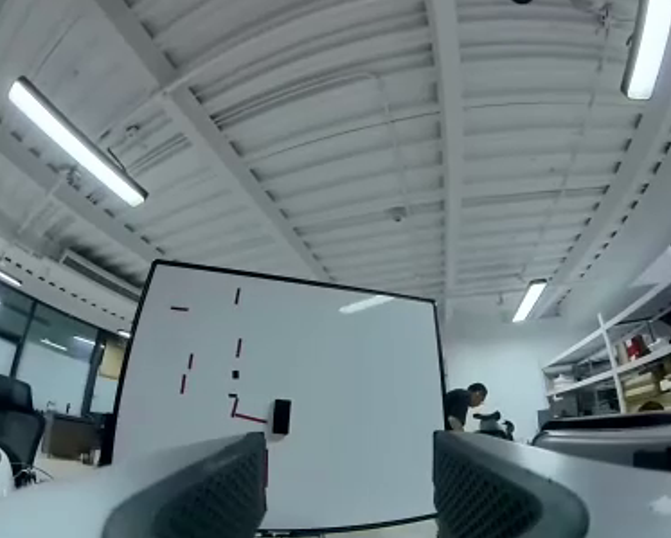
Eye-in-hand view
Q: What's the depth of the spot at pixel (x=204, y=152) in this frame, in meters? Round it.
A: About 1.7m from the camera.
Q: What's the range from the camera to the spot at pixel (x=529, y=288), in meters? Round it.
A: 2.7m.
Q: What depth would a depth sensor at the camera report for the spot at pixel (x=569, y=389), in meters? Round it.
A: About 2.6m from the camera.
